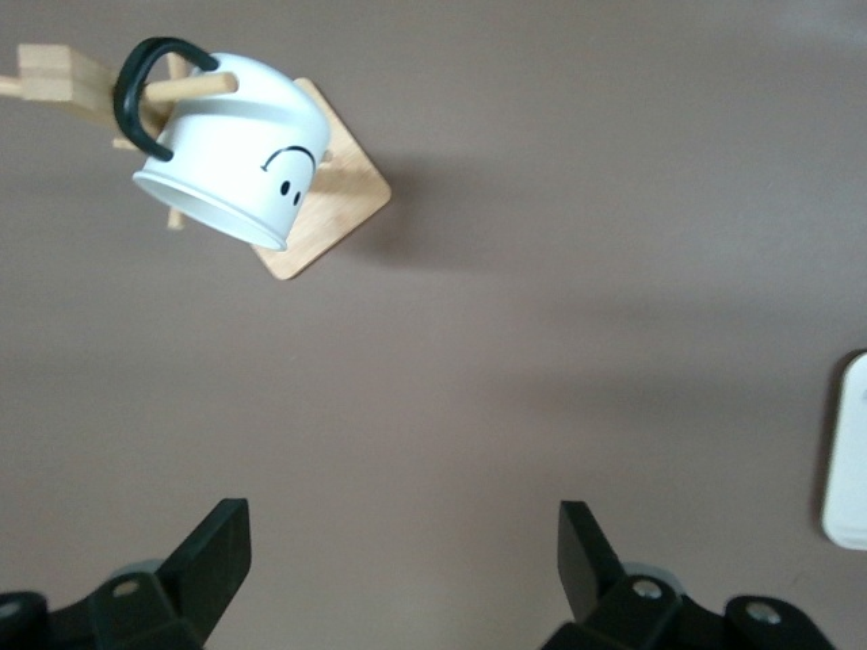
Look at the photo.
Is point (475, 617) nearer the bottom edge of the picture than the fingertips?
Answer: yes
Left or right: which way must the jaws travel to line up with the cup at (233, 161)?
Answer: left
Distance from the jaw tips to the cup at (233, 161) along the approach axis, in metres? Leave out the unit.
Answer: 0.130
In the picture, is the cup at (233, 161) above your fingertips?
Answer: yes
